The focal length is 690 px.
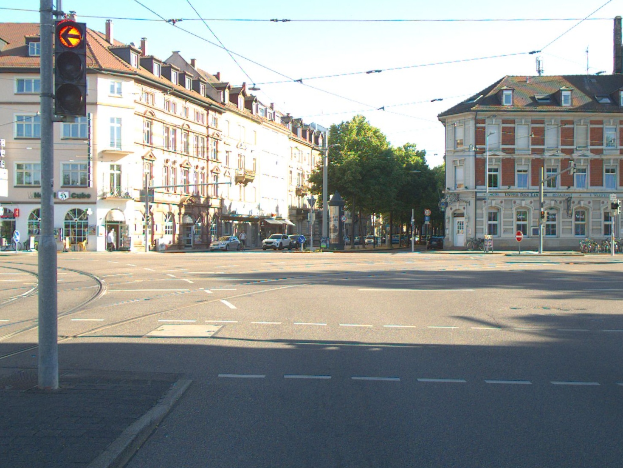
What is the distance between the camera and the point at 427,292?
16.2 metres

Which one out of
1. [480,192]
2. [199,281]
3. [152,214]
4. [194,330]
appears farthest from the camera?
[152,214]

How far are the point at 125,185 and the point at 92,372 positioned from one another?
53759 mm

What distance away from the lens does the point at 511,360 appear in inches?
320

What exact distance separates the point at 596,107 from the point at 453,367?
182 feet

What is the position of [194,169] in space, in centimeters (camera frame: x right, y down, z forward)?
(-1201, -627, 7084)

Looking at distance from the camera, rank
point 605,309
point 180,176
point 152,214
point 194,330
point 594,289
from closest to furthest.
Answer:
point 194,330, point 605,309, point 594,289, point 152,214, point 180,176

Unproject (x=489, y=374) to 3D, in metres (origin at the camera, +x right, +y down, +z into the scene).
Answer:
(1.91, 1.43, 7.28)

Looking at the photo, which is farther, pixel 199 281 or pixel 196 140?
pixel 196 140

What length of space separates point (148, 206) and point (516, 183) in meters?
31.1

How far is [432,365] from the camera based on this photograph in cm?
769

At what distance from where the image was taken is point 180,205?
67714 millimetres

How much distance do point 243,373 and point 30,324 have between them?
15.4 feet

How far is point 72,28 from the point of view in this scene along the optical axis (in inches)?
241

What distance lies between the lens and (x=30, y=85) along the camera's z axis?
58.4 metres

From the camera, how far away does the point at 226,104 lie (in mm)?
78442

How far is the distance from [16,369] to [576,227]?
199 ft

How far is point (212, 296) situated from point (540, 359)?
26.5ft

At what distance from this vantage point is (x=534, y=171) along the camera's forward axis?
5741 cm

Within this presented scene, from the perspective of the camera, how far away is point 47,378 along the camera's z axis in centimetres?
616

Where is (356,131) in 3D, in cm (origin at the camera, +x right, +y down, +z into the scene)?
(464, -1006, 7032)

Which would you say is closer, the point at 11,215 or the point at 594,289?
the point at 594,289
